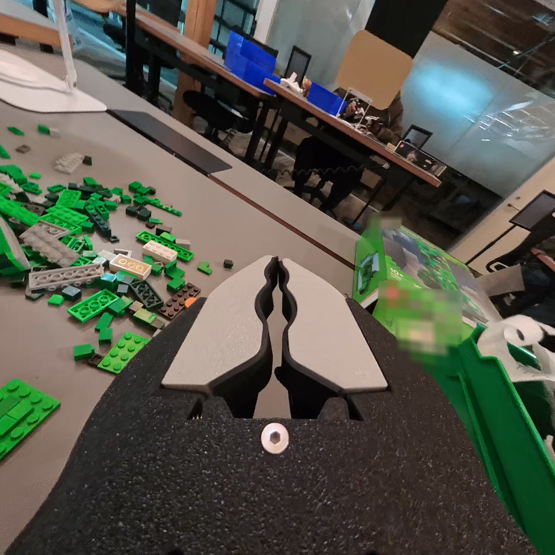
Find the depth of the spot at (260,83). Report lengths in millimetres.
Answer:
1553
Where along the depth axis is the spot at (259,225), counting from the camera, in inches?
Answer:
16.0
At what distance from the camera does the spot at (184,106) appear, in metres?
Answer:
2.507
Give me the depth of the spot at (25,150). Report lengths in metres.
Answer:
0.290
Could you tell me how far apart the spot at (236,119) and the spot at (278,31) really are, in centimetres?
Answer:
246.2
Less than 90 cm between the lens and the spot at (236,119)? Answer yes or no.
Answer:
no
